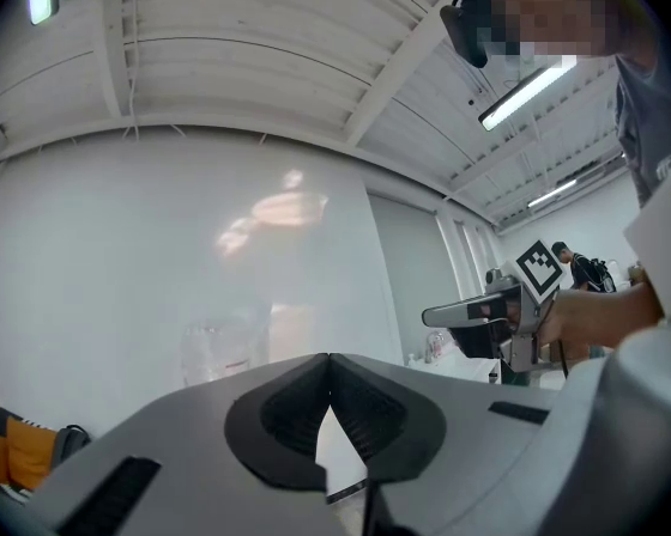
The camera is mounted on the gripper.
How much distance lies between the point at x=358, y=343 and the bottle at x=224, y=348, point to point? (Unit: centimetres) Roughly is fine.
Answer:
~80 centimeters.
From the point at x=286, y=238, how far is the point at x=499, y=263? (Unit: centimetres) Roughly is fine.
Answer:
~423 centimeters.
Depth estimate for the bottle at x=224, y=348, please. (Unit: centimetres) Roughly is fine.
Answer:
~52 centimeters.
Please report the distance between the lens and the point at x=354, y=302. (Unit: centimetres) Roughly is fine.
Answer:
~117 centimeters.
